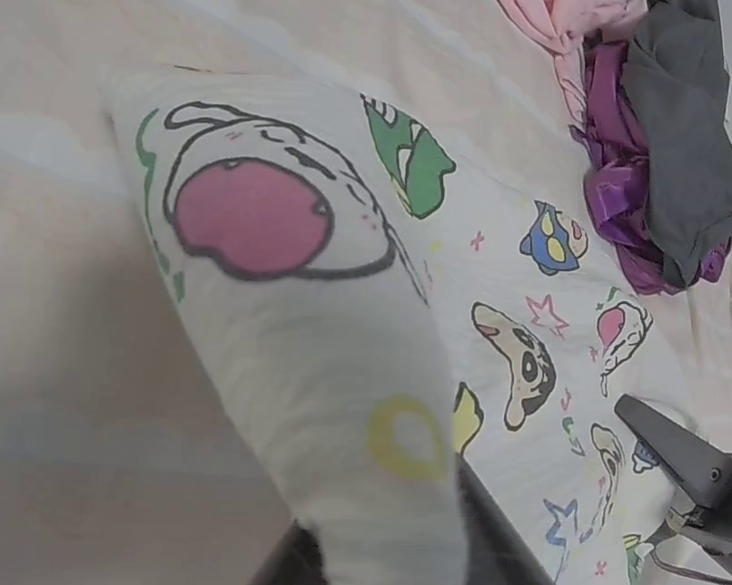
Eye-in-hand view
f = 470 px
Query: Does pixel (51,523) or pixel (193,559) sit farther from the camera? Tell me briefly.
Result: Pixel (193,559), I'd say.
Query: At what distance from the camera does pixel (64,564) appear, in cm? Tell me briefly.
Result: Looks like 10.9 centimeters.
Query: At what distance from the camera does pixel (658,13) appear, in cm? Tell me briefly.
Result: Looks like 32.7 centimeters.
